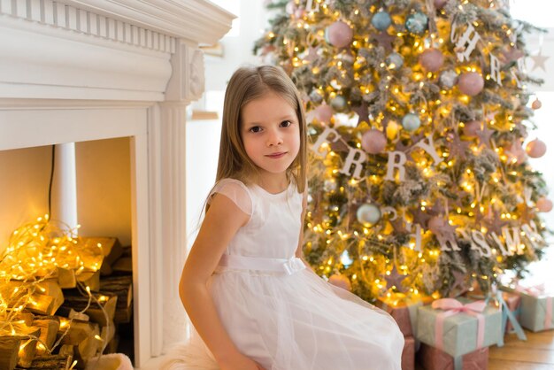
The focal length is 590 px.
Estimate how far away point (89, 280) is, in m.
1.722
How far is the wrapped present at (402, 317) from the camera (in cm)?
237.5
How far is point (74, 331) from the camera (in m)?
1.558
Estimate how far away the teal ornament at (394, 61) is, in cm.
226.4
